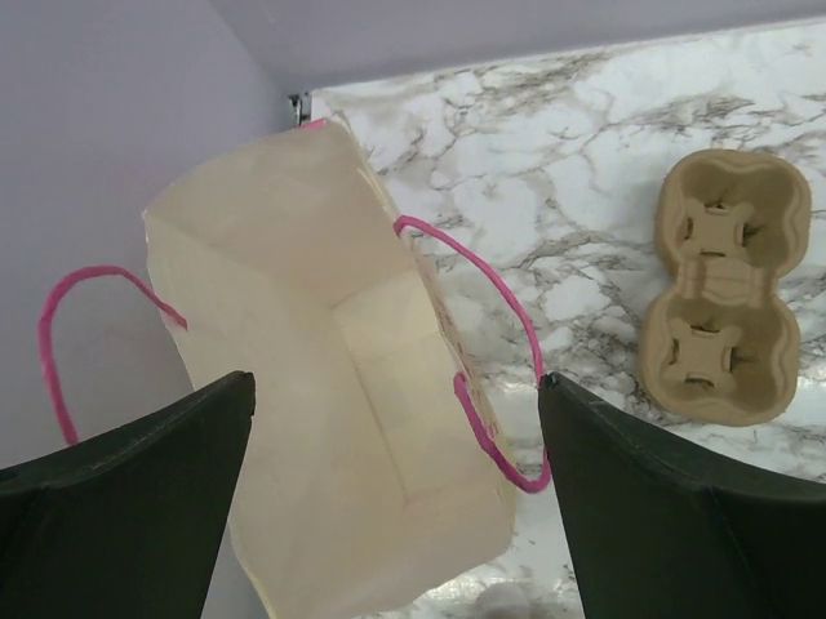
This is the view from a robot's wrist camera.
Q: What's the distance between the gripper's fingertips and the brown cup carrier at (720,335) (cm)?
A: 37.1
